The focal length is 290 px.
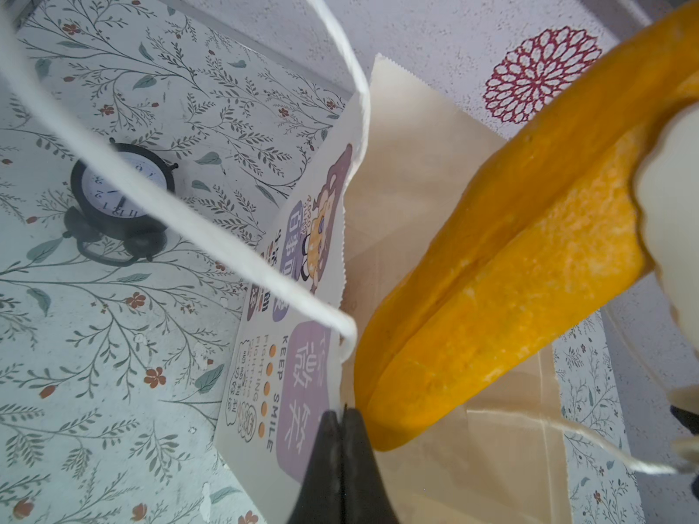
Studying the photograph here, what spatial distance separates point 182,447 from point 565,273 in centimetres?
34.2

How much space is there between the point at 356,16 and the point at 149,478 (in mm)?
604

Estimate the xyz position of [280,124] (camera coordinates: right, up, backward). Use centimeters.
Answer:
(-10.6, 19.6, -44.3)

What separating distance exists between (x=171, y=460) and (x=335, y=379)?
0.925 ft

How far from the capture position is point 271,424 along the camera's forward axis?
0.145 meters

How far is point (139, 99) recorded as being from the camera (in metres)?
0.357

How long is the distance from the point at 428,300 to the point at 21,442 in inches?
13.69

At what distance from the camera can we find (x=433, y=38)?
46.8cm

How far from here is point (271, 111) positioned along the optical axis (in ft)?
1.445

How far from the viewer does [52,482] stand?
23.9cm

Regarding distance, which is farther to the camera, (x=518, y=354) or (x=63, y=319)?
(x=63, y=319)

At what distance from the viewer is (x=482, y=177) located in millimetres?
113

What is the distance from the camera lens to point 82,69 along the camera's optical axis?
33.6 centimetres

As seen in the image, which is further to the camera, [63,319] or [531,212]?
[63,319]

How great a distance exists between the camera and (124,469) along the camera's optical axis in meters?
0.261

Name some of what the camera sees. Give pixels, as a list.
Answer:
- black clock (118, 199)

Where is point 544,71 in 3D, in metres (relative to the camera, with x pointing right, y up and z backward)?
(0.331, 0.303, -0.500)
